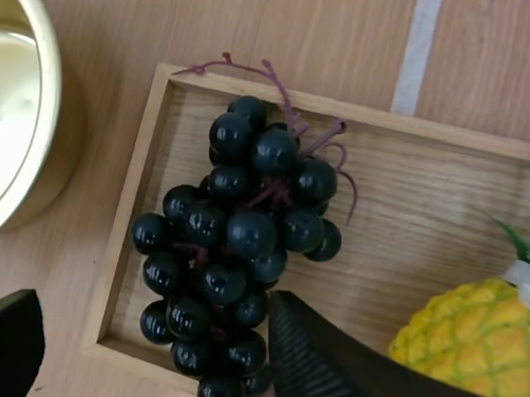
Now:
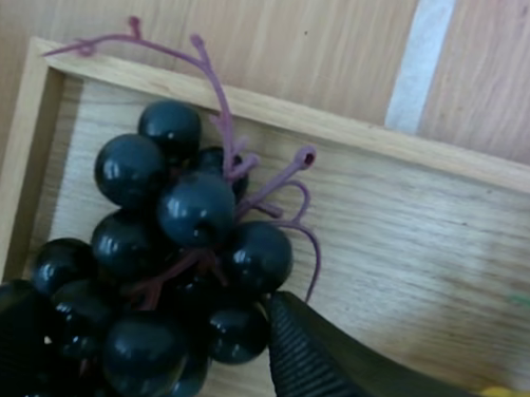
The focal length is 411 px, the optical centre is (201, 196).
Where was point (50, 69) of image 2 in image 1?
[168, 81]
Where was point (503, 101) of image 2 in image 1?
[471, 99]
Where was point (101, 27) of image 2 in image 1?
[196, 59]
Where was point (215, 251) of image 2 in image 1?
[278, 180]
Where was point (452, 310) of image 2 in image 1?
[444, 242]
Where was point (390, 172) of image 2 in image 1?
[393, 145]
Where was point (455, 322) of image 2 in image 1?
[448, 251]
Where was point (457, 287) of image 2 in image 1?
[447, 225]
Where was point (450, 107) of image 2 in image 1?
[434, 103]
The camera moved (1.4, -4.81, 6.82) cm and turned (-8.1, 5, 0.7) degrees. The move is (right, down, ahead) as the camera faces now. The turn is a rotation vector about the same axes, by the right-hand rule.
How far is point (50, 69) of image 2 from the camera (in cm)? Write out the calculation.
Same point in image 1: (168, 81)
Lens distortion: small
Corrected for the turn = (168, 81) rotated by (8.1, -5, -0.7) degrees = (127, 14)
Shift in x = 127 − 50 = 77 px
Pixels from centre = 127 − 201 = -74 px
Depth = (focal length × move right − pixels from centre × move ahead) / shift = (411 × 1.4 − (-74) × 6.82) / 77 = (575.4 − (-504.68)) / 77 = 1080.08 / 77 = 14.0 cm
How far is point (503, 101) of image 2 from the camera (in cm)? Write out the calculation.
Same point in image 1: (471, 99)
Lens distortion: small
Corrected for the turn = (471, 99) rotated by (8.1, -5, -0.7) degrees = (431, 39)
Shift in x = 431 − 503 = -72 px
Pixels from centre = 431 − 201 = 230 px
Depth = (focal length × move right − pixels from centre × move ahead) / shift = (411 × 1.4 − 230 × 6.82) / (-72) = (575.4 − 1568.6) / (-72) = -993.2 / (-72) = 13.8 cm
